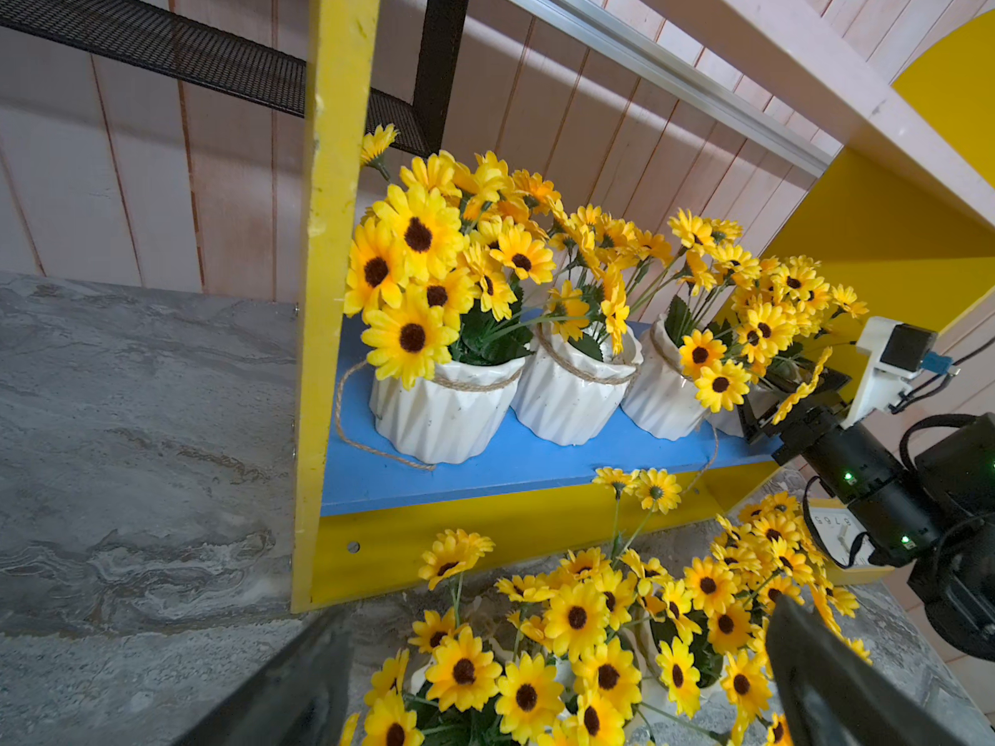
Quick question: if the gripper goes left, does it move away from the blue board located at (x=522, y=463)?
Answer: Nope.
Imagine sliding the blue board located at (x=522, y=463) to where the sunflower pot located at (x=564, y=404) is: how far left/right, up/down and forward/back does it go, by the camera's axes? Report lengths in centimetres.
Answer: 3.1 centimetres to the right, 4.1 centimetres up and 0.2 centimetres back.
